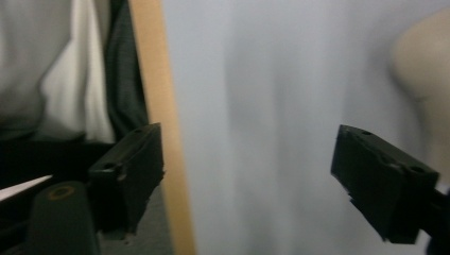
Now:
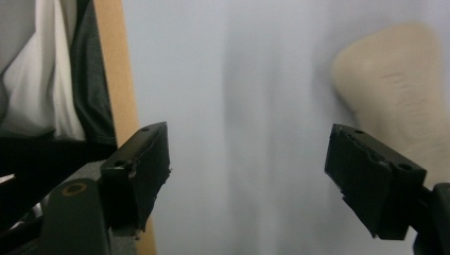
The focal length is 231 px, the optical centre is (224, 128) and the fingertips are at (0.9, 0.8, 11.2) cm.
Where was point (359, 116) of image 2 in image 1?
[427, 104]
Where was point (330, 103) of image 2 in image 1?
[386, 92]
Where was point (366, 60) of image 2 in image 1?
[436, 38]
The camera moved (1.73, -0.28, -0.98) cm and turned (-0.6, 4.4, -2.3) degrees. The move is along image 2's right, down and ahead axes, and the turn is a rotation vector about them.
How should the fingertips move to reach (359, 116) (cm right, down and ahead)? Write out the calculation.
Match in image 1: (427, 104)
Lens distortion: small
Without the rotation = (427, 104) rotated by (0.6, -4.4, 2.3) degrees = (398, 110)
Disparity in x = 398 - 359 = 39 px
Pixels from centre = 398 - 224 = 174 px
Depth = (focal length * move right - pixels from centre * move ahead) / disparity = (231 * 1.73 - 174 * (-0.98)) / 39 = (399.63 - (-170.52)) / 39 = 570.15 / 39 = 14.6 cm
Right of the camera ≈ 8.7 cm
Down from the camera ≈ -0.7 cm
Offset = (right, down, depth) - fingertips = (8.7, -0.7, 14.6) - (0.9, 0.8, 11.2) = (7.8, -1.5, 3.4) cm
Would the fingertips close on that exact spot? no
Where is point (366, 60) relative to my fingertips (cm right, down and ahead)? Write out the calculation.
Match in image 1: (436, 38)
Lens distortion: small
Without the rotation = (436, 38) rotated by (0.6, -4.4, 2.3) degrees = (409, 49)
Disparity in x = 409 - 366 = 43 px
Pixels from centre = 409 - 224 = 185 px
Depth = (focal length * move right - pixels from centre * move ahead) / disparity = (231 * 1.73 - 185 * (-0.98)) / 43 = (399.63 - (-181.3)) / 43 = 580.93 / 43 = 13.5 cm
Right of the camera = (x - centre x) * depth / focal length = (366 - 224) * 13.5 / 231 = 8.3 cm
Down from the camera = (y - centre y) * depth / focal length = (60 - 128) * 13.5 / 231 = -4.0 cm
Offset = (right, down, depth) - fingertips = (8.3, -4.0, 13.5) - (0.9, 0.8, 11.2) = (7.4, -4.8, 2.3) cm
Would the fingertips close on that exact spot? no
